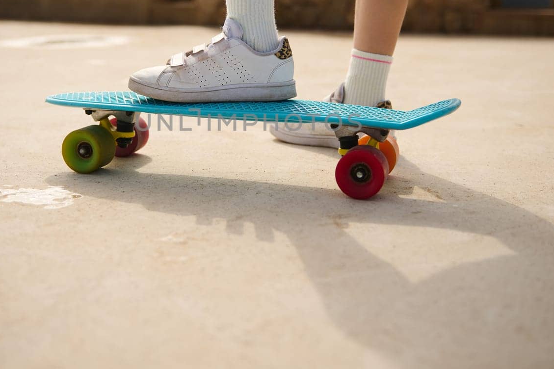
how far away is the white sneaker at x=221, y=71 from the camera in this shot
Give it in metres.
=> Looks like 1.36 metres.
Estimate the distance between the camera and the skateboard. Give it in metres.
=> It's roughly 1.32 metres from the lens.
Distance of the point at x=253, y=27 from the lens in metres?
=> Estimated at 1.38 metres.
